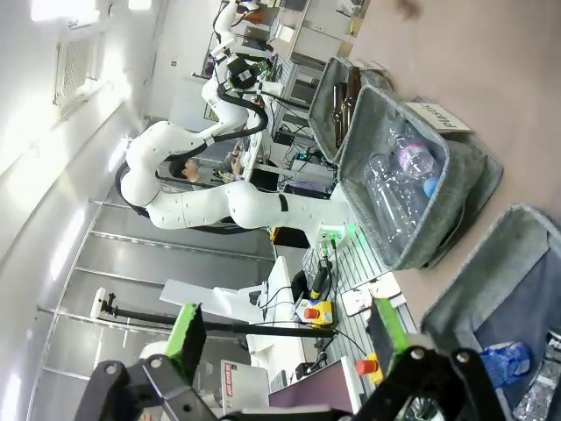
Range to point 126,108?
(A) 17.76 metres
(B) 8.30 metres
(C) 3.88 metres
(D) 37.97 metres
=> C
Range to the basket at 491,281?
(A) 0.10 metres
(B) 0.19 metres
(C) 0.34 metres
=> C
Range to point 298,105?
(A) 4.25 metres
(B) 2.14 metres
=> B
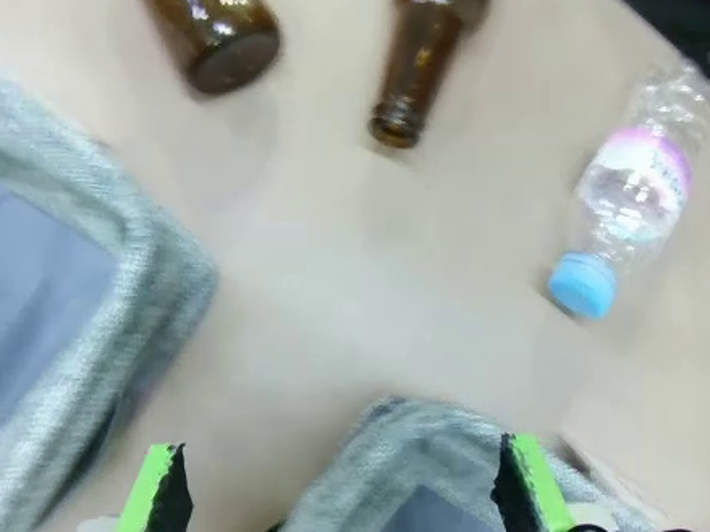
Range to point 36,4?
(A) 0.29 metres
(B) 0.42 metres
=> A
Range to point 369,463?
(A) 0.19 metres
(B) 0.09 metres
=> A
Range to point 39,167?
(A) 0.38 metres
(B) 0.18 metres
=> B
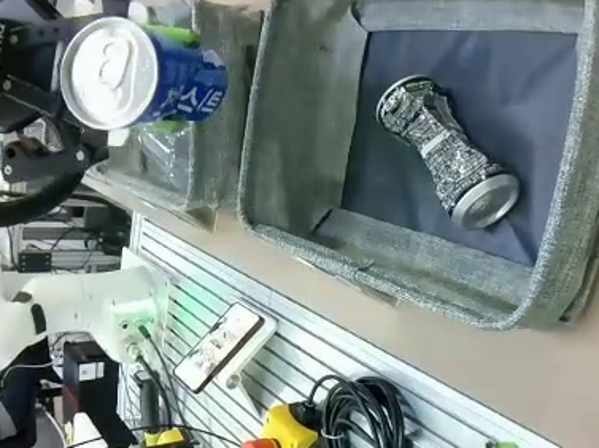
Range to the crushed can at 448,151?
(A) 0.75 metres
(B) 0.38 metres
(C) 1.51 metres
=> B
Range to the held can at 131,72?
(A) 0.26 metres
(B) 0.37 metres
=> A
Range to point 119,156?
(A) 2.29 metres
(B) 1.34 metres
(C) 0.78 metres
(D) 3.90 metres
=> C
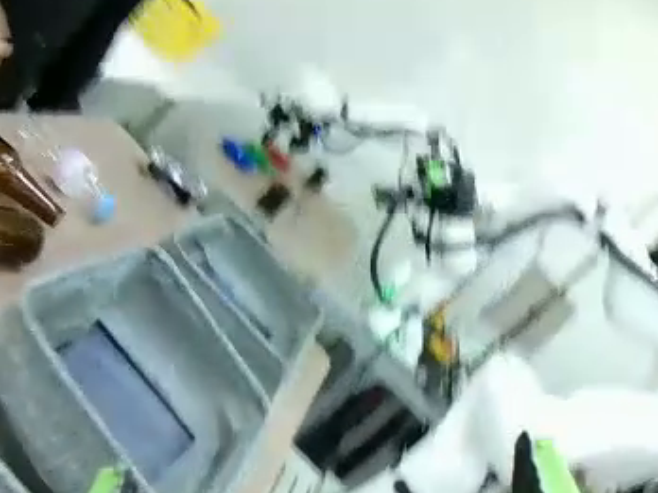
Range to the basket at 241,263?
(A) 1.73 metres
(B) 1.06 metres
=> B
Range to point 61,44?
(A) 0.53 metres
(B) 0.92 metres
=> B
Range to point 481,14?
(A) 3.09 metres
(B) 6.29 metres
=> A
